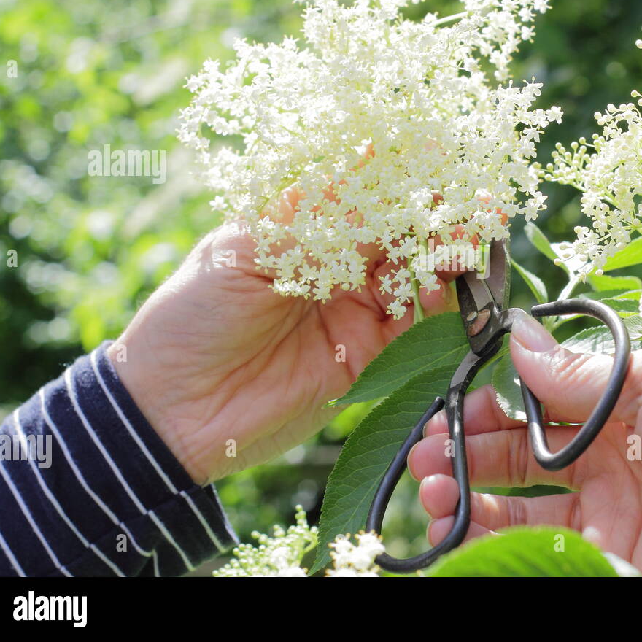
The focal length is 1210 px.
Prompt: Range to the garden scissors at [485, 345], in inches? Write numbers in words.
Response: Nineteen inches.

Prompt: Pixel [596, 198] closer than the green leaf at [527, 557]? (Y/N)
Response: N.

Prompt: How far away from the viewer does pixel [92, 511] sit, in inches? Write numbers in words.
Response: Twenty-three inches.

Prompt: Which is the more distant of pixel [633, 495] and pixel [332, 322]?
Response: Pixel [332, 322].

